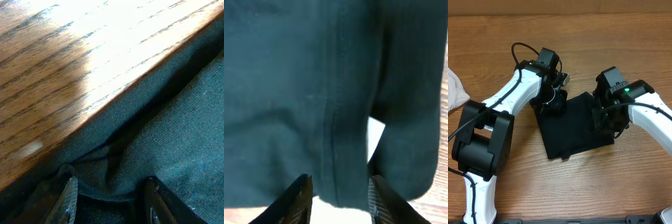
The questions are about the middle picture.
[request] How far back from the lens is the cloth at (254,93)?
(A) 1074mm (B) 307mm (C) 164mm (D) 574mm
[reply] C
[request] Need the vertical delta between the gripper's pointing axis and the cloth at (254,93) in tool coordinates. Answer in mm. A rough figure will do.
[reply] 16mm up
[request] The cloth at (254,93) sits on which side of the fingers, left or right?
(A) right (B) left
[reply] B
